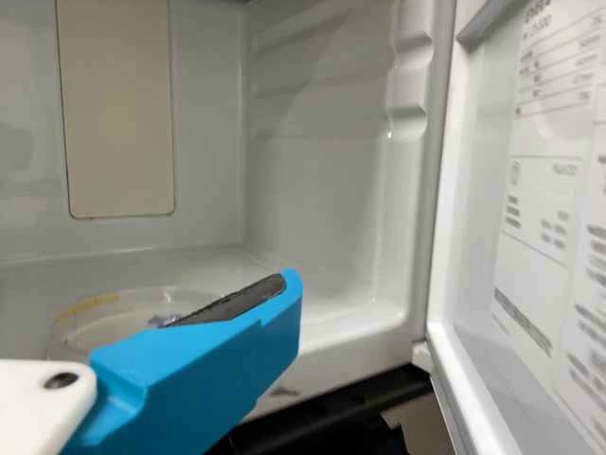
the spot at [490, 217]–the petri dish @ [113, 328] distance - 8.5 inches
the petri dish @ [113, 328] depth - 10.0 inches
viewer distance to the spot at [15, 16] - 14.0 inches
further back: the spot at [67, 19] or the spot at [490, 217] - the spot at [67, 19]
